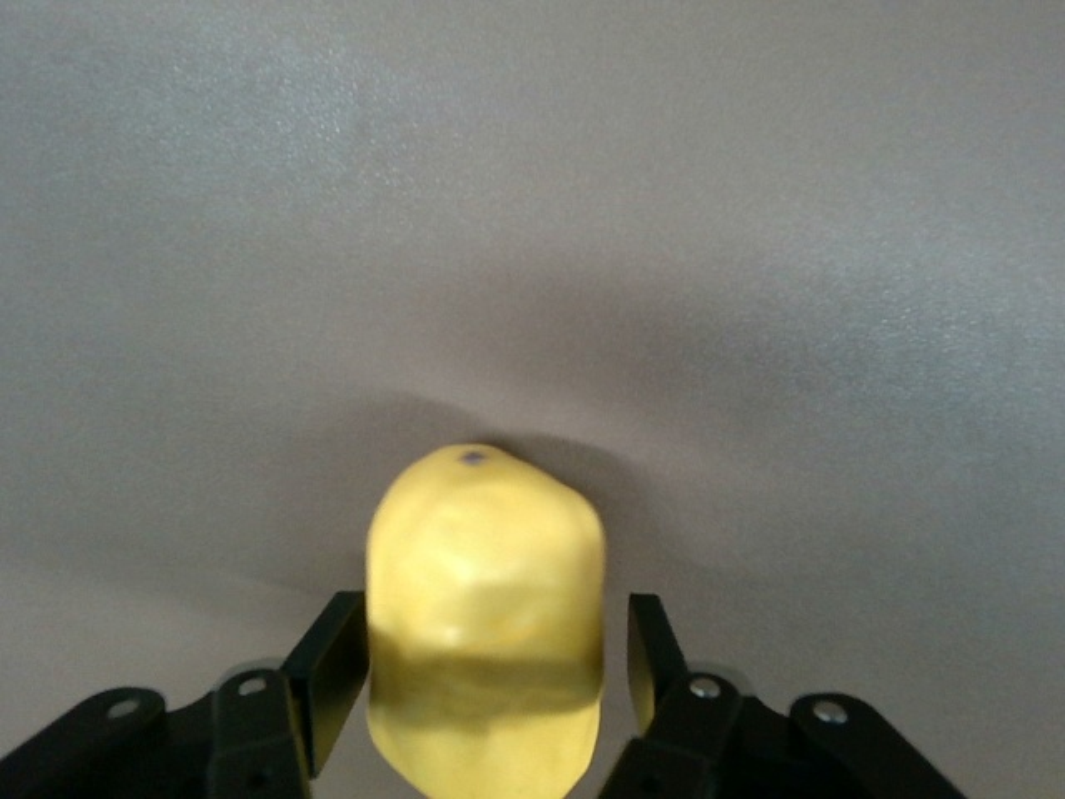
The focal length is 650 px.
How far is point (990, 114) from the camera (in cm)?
13.0
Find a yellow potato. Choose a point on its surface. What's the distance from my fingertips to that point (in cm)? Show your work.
Where the fingertips would meet: pixel (497, 650), depth ~ 16.4 cm
Yellow potato: pixel (483, 550), depth ~ 12.7 cm
Forward = object depth - fingertip depth = 12.7 - 16.4 = -3.7 cm
Right of the fingertips ~ 0.0 cm
Down from the fingertips ~ -3.4 cm
Total distance = sqrt(forward**2 + right**2 + down**2) = sqrt((-3.7)**2 + 0.0**2 + (-3.4)**2) = 5.0 cm
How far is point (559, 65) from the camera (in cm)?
13.3
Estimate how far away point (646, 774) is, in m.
0.085
